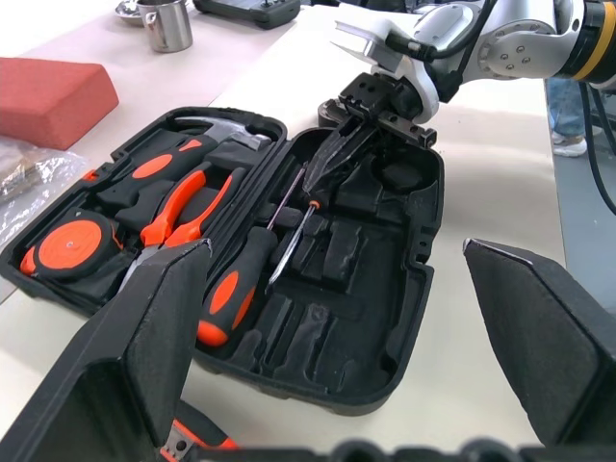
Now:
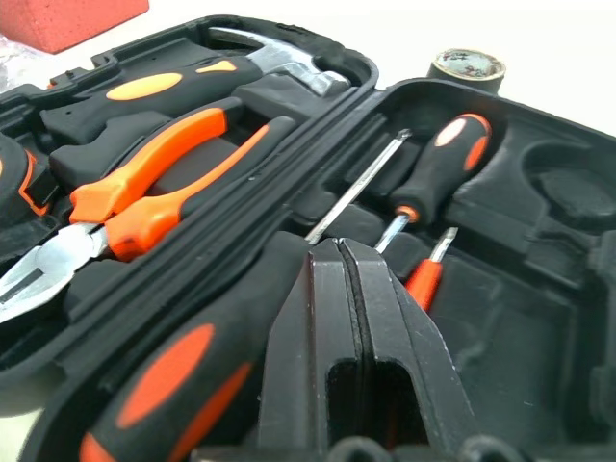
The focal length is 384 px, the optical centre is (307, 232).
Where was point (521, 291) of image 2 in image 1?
[376, 230]
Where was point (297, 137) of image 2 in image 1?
[249, 178]
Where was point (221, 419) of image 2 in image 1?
[248, 307]
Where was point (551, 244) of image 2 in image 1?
[388, 205]
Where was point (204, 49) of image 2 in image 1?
[175, 133]
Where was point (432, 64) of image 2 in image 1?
[319, 114]
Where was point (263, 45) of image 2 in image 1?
[212, 124]
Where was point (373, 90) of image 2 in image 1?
[285, 141]
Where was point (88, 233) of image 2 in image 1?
[157, 248]
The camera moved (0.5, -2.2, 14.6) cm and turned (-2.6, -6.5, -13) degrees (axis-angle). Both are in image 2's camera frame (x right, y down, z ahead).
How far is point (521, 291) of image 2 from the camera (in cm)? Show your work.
Match in image 1: (376, 230)
Lens distortion: small
Corrected for the turn = (376, 230) rotated by (2.6, 6.5, 13) degrees = (422, 233)
Parallax in x = 422 - 521 = -99 px
Pixels from centre = 422 - 307 = 115 px
Depth = (focal length * move right - pixels from centre * move ahead) / parallax = (384 * 0.5 - 115 * 14.6) / (-99) = (192 - 1679) / (-99) = -1487 / (-99) = 15.0 cm
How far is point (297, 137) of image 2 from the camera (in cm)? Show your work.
Match in image 1: (249, 178)
Lens distortion: small
Corrected for the turn = (249, 178) rotated by (2.6, 6.5, 13) degrees = (308, 154)
Parallax in y = 154 - 137 = 17 px
Pixels from centre = 154 - 232 = -78 px
Depth = (focal length * move down - pixels from centre * move ahead) / parallax = (384 * (-2.2) - (-78) * 14.6) / 17 = (-844.8 - (-1138.8)) / 17 = 294 / 17 = 17.3 cm
